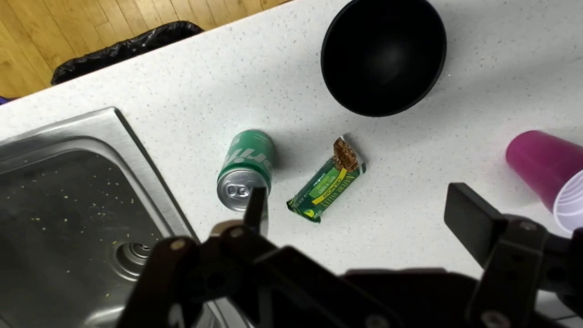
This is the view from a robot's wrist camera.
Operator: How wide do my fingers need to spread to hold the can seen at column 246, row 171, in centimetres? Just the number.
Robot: 5.2
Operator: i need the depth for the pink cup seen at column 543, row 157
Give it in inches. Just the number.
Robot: 15.5
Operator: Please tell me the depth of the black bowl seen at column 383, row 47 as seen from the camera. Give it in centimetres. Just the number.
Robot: 37.1
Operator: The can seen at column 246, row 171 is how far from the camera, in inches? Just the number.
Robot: 13.4
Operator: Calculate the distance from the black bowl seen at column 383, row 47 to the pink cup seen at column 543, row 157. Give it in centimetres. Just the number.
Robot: 23.1
